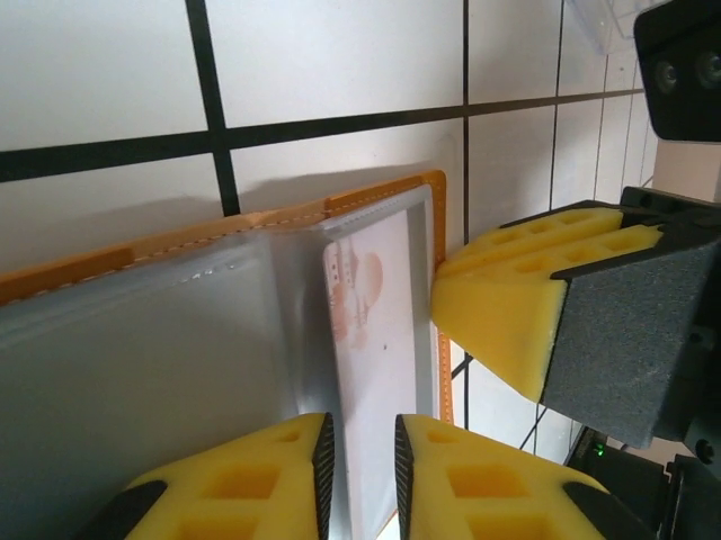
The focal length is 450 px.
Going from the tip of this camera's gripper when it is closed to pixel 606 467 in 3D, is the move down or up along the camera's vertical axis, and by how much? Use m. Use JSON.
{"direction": "down", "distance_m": 0.145}

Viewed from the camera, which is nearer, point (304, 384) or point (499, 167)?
point (304, 384)

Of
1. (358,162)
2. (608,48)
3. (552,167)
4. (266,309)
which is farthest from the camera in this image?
(608,48)

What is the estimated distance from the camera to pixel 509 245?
14.2 cm

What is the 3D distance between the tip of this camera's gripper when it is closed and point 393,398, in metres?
0.029

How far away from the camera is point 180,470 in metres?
0.067

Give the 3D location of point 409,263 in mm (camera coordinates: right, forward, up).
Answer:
(14, 125, 2)

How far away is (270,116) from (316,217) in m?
0.024

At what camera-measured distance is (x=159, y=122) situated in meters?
0.074

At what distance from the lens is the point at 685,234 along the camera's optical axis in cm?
11.2

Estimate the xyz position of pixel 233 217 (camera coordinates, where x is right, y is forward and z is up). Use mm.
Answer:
(-25, 88, 11)

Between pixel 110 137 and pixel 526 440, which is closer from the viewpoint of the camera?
pixel 110 137

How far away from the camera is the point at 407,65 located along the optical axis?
12.4 cm

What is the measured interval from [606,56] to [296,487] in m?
0.323

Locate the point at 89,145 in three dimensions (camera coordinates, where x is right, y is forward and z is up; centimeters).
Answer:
(-4.1, 6.7, 1.9)

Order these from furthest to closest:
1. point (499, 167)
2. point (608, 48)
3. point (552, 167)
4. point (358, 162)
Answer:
point (608, 48) > point (552, 167) > point (499, 167) > point (358, 162)

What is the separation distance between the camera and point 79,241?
68mm

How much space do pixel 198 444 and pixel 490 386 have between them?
16.9cm

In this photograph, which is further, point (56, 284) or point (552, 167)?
point (552, 167)

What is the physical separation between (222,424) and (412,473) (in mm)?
34

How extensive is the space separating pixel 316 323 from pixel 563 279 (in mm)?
62

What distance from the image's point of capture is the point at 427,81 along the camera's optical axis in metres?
0.133

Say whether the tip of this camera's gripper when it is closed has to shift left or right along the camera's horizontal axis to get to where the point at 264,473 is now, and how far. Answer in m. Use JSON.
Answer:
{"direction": "left", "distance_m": 0.016}

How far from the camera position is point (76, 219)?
0.219 feet

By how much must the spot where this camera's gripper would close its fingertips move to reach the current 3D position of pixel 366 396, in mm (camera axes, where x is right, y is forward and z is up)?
(1, 13, 4)

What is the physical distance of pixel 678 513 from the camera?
36.2 centimetres

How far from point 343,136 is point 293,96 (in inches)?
0.70
